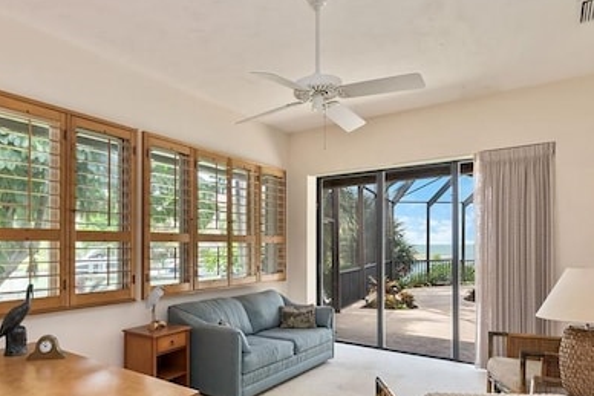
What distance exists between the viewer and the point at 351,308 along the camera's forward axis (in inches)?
240

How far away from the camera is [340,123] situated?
3.76m

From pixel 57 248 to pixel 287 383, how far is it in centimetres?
253

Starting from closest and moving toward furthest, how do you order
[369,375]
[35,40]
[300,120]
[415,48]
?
1. [35,40]
2. [415,48]
3. [369,375]
4. [300,120]

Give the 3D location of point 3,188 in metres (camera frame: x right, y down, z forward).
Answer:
(-2.07, -0.07, 2.74)

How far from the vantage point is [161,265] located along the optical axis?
13.1 feet

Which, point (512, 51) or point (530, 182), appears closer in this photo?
point (512, 51)

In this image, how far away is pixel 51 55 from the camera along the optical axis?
3.22m

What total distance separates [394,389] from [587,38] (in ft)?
11.2

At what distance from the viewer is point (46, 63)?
3.18 meters

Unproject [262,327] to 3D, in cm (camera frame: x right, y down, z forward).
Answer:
(-42, 154, 478)

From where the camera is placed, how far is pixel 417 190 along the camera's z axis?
5.73 meters

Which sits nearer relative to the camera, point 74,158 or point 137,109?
point 74,158

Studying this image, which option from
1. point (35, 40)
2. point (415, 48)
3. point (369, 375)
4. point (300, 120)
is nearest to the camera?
point (35, 40)

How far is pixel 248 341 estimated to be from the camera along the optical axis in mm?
4064

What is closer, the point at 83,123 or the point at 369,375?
the point at 83,123

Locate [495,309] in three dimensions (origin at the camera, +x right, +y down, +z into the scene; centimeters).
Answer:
(210, 123, 476)

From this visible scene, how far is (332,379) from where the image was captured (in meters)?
4.27

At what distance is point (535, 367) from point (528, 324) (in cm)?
144

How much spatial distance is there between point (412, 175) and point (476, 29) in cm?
242

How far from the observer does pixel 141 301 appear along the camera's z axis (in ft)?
12.3

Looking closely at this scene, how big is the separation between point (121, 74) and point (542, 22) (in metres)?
3.39

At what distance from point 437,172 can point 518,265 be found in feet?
4.91
